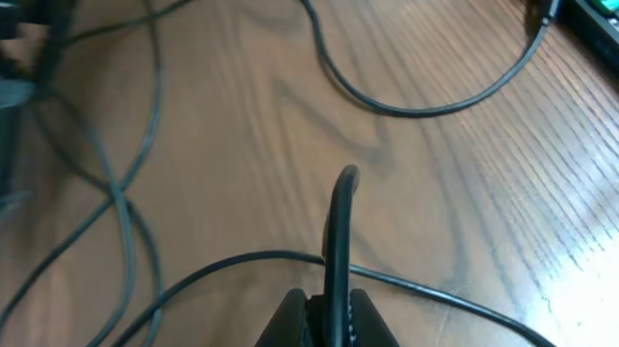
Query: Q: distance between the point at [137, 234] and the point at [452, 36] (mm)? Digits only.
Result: 266
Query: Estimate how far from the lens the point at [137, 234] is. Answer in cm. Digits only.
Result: 29.5
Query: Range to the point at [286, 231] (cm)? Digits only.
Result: 27.1
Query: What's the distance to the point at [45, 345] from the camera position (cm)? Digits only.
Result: 27.8
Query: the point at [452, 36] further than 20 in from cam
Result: no
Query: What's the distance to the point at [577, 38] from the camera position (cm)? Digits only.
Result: 27.9
